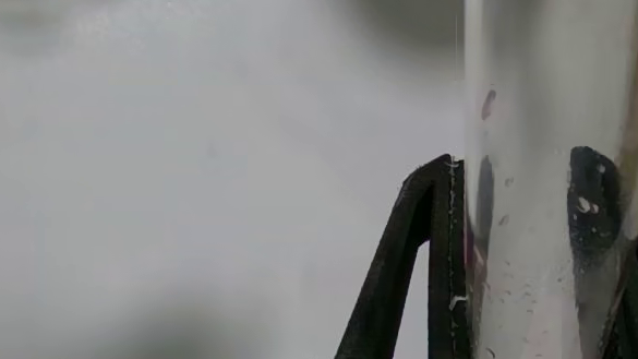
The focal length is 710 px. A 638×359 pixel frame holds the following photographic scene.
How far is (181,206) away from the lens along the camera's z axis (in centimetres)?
20.3

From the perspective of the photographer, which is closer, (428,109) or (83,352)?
(83,352)

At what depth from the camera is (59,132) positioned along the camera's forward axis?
18.6 centimetres

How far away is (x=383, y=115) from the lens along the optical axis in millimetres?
226

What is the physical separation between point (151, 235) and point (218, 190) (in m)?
0.021

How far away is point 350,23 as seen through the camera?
0.706 feet

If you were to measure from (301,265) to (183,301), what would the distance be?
0.119ft

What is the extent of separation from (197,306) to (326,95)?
0.071 meters

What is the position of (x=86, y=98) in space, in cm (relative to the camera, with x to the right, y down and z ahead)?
(-5.5, -1.9, 18.7)

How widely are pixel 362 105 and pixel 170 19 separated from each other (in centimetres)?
6.1

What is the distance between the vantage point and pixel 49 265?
0.191m

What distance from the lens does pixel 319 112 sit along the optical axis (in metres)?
0.216

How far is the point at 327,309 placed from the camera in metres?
0.231

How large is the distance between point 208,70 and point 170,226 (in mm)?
43

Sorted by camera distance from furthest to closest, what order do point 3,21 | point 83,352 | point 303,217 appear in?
point 303,217 > point 83,352 > point 3,21

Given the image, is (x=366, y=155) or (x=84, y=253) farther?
(x=366, y=155)

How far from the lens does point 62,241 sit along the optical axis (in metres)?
0.191

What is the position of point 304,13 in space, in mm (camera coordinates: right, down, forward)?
(-3, -47, 208)

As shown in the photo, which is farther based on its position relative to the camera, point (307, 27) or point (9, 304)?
point (307, 27)

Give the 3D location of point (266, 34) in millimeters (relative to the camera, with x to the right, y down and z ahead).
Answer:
(-13, -40, 204)

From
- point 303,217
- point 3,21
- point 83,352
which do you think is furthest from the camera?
point 303,217

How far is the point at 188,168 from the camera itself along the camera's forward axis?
0.202 m
